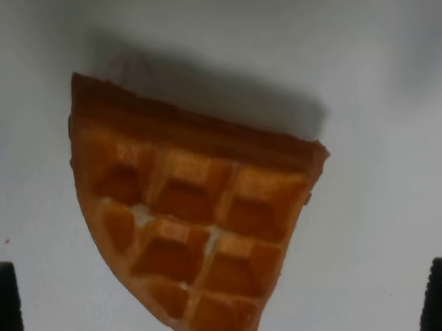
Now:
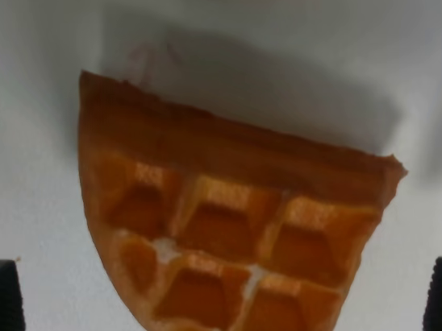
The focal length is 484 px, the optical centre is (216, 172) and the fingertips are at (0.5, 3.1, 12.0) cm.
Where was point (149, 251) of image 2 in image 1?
[128, 216]
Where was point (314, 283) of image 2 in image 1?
[260, 241]
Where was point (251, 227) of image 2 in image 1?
[210, 197]
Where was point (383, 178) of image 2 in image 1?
[311, 157]
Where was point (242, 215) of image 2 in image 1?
[202, 189]
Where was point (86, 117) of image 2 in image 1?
[78, 106]
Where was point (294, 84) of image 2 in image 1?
[242, 88]
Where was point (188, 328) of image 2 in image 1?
[159, 283]
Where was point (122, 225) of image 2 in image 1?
[106, 195]
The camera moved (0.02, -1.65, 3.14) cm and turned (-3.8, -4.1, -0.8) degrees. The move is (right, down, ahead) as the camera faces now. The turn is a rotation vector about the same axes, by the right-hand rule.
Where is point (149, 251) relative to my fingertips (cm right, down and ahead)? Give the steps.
Match in image 1: (128, 216)
Lens distortion: small
Corrected for the turn = (128, 216) rotated by (3.8, 4.1, 0.8) degrees = (163, 183)
Shift in y = 183 − 251 = -68 px
Pixels from centre = 183 − 172 = 11 px
Depth = (focal length × move down − pixels from centre × move ahead) / shift = (484 × (-1.65) − 11 × 3.14) / (-68) = (-798.6 − 34.54) / (-68) = -833.14 / (-68) = 12.3 cm
Right of the camera = (x − centre x) × depth / focal length = (149 − 216) × 12.3 / 484 = -1.7 cm
Down from the camera = (y − centre y) × depth / focal length = (251 − 172) × 12.3 / 484 = 2.0 cm
From the fingertips = (right, down, depth) − fingertips = (-1.7, 2.0, 12.3) − (0.5, 3.1, 12.0) = (-2.2, -1.1, 0.3) cm
Would closing now pinch that exact spot? maybe
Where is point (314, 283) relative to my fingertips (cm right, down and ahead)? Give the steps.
Match in image 1: (260, 241)
Lens distortion: small
Corrected for the turn = (260, 241) rotated by (3.8, 4.1, 0.8) degrees = (294, 210)
Shift in y = 210 − 283 = -73 px
Pixels from centre = 210 − 172 = 38 px
Depth = (focal length × move down − pixels from centre × move ahead) / shift = (484 × (-1.65) − 38 × 3.14) / (-73) = (-798.6 − 119.32) / (-73) = -917.92 / (-73) = 12.6 cm
Right of the camera = (x − centre x) × depth / focal length = (314 − 216) × 12.6 / 484 = 2.6 cm
Down from the camera = (y − centre y) × depth / focal length = (283 − 172) × 12.6 / 484 = 2.9 cm
From the fingertips = (right, down, depth) − fingertips = (2.6, 2.9, 12.6) − (0.5, 3.1, 12.0) = (2.1, -0.2, 0.6) cm
Would closing now pinch that exact spot? maybe
